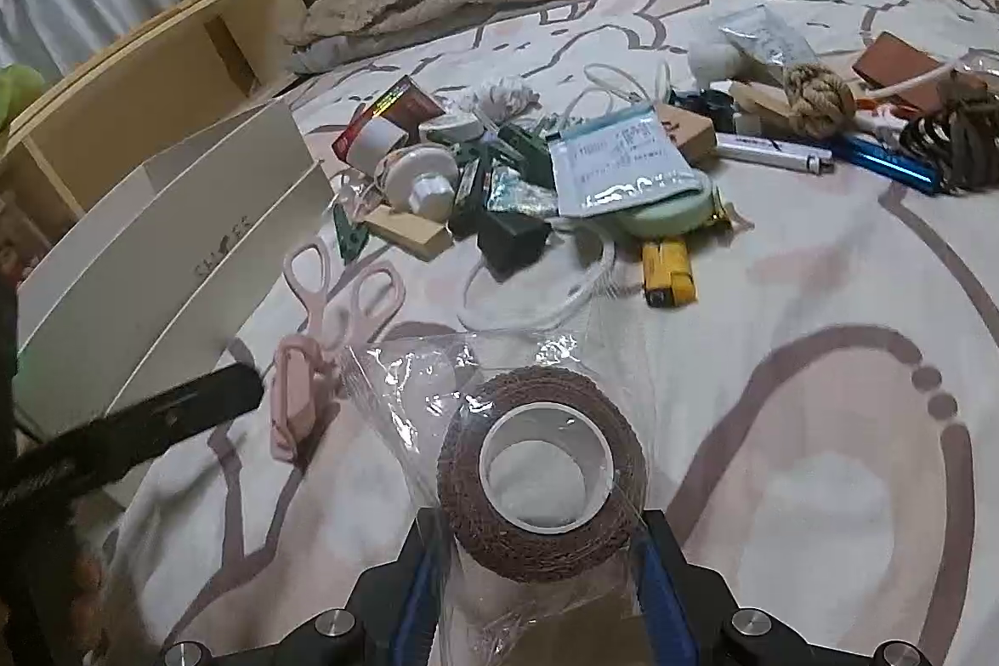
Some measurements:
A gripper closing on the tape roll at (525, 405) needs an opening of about 0.044 metres.
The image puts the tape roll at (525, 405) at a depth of 0.111 metres.
